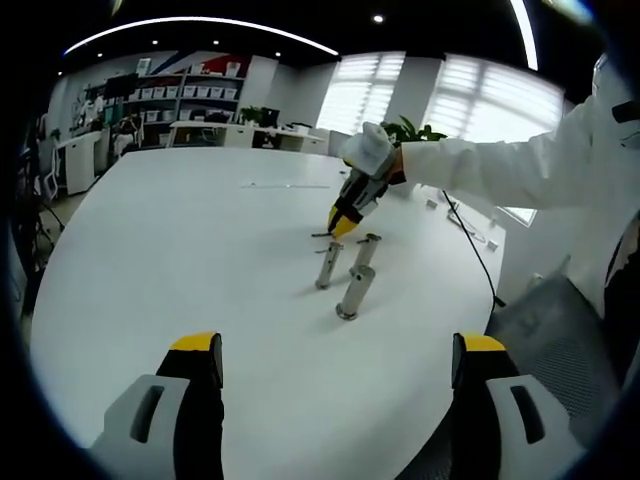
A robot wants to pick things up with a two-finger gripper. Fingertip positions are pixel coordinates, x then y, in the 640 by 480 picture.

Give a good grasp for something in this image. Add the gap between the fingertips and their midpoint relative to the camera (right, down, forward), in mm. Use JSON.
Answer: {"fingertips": [[310, 264], [347, 267]], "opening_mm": 47, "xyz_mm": [-5, 26, 251]}

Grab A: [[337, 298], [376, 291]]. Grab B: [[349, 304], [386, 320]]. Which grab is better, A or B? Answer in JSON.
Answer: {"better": "A", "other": "slips"}

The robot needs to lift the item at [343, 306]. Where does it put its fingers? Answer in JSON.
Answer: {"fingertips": [[338, 284], [373, 301]]}

